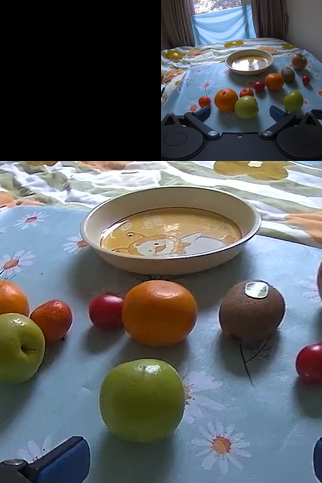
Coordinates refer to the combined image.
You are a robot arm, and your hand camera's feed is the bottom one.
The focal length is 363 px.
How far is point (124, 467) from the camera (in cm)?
21.3
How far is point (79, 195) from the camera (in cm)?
99.8
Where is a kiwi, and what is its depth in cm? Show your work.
Pixel: (252, 312)
Edge pixels: (226, 295), (277, 328)
Apparent size = sqrt((277 - 226)^2 + (328 - 295)^2) = 61 px
Physical size ≈ 4.7 cm
Depth = focal length * physical size / apparent size = 363 * 4.7 / 61 = 28.0 cm
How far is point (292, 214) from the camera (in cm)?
87.4
